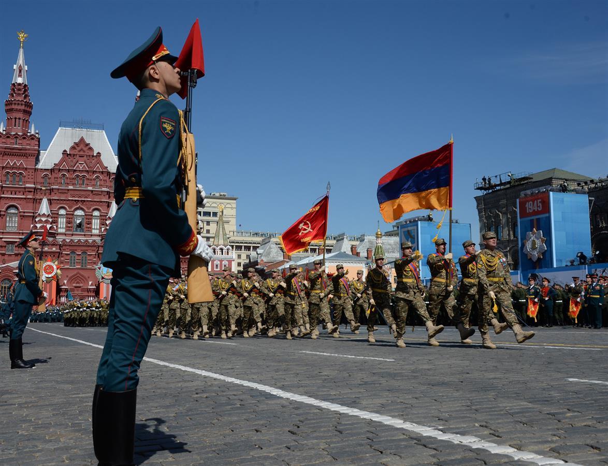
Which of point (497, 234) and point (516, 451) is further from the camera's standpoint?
point (497, 234)

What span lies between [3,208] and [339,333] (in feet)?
227

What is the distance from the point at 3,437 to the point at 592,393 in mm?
4900

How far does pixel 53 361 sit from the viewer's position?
34.9 feet

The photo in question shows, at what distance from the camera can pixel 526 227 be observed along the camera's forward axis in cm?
5172

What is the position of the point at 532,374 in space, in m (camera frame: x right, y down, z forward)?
(2.66, 1.65, 7.17)

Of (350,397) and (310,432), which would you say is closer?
(310,432)

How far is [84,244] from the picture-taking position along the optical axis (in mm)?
79188

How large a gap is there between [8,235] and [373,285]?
72906 millimetres

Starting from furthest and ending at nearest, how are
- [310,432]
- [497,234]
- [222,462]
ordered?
[497,234] > [310,432] > [222,462]

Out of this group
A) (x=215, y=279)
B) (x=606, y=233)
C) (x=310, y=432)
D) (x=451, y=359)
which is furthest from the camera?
(x=606, y=233)

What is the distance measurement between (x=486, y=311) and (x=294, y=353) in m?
3.80

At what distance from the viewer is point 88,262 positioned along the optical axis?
78.8 meters

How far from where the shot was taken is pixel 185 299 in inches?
845

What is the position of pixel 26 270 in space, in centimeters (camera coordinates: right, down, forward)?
(-444, 59, 984)

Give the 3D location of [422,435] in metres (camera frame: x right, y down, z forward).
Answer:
(0.78, 1.33, 4.04)

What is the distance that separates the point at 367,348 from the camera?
41.4ft

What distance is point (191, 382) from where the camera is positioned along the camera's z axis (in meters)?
7.06

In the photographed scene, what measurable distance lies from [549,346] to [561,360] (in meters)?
3.01

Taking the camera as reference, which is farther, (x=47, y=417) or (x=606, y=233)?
(x=606, y=233)

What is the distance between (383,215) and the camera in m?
16.1

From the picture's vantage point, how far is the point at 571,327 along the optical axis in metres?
23.6

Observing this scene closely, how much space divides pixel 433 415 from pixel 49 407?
3.39 metres
